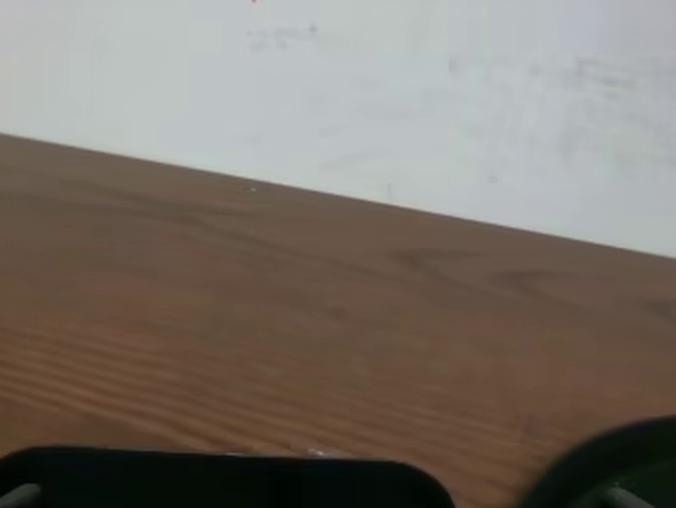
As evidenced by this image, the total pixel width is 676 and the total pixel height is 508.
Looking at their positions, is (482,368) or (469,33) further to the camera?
(469,33)

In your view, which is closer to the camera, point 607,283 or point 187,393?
point 187,393

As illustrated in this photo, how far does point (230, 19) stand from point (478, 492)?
431mm

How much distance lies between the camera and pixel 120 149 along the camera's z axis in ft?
2.102

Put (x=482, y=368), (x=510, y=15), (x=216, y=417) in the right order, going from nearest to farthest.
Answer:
(x=216, y=417), (x=482, y=368), (x=510, y=15)

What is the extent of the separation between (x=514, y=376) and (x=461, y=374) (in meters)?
0.034

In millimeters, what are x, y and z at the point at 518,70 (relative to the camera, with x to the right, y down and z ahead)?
(146, -148, 545)

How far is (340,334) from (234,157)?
262 mm

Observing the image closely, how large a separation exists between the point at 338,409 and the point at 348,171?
295mm

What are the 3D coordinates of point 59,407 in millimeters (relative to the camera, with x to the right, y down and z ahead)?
(-146, 80, 337)

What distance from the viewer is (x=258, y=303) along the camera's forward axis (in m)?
0.447

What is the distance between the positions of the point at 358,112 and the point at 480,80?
0.347 feet

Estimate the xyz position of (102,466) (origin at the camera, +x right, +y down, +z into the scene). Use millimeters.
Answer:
(-95, 86, 260)

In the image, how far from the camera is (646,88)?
0.535 metres

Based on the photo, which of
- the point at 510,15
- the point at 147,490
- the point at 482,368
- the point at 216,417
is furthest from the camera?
the point at 510,15

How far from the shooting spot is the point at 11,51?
2.012 ft

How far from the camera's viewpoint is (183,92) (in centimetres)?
60.3

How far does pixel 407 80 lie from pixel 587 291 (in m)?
0.227

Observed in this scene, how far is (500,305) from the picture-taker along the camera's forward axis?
48.3cm

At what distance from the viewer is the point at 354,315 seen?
1.473 ft

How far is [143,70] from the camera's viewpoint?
0.600m

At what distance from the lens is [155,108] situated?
2.019 ft

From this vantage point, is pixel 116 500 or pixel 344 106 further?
pixel 344 106
